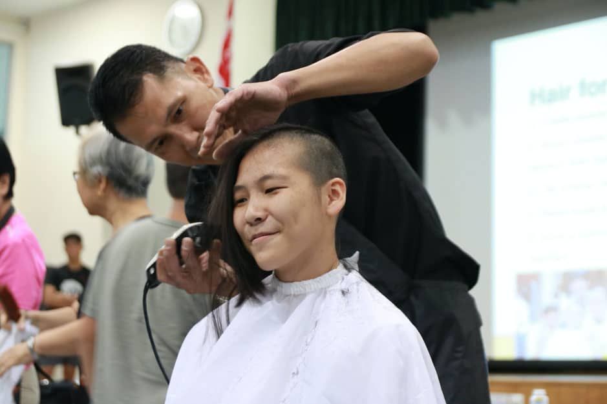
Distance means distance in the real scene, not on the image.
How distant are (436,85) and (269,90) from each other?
416cm

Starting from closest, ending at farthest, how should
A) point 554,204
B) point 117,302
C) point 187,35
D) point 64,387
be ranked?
point 117,302
point 64,387
point 554,204
point 187,35

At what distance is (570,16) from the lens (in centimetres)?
473

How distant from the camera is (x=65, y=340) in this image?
2135mm

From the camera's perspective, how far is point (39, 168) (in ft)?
26.2

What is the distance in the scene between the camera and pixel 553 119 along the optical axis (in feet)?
15.3

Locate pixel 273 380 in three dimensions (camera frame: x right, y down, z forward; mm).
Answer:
(-45, 268, 1256)

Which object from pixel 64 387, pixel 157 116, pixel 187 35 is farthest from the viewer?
pixel 187 35

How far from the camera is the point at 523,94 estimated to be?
4820 mm

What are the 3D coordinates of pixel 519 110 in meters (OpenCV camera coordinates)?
(1.25, -0.53, 4.83)

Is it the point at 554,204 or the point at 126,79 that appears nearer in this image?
the point at 126,79

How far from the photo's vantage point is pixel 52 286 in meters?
6.87

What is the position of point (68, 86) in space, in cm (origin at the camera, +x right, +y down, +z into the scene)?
(-200, -98, 711)

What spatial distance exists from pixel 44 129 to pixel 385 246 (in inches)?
273

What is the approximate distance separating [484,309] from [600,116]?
128 centimetres

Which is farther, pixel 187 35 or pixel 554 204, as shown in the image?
pixel 187 35

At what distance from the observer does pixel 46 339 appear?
7.15ft

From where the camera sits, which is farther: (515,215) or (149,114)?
(515,215)

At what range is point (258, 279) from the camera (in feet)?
4.69

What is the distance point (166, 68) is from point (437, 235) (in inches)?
25.4

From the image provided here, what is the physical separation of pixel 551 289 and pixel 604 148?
808 millimetres

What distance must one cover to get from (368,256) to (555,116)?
339 centimetres

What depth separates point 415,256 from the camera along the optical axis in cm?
162
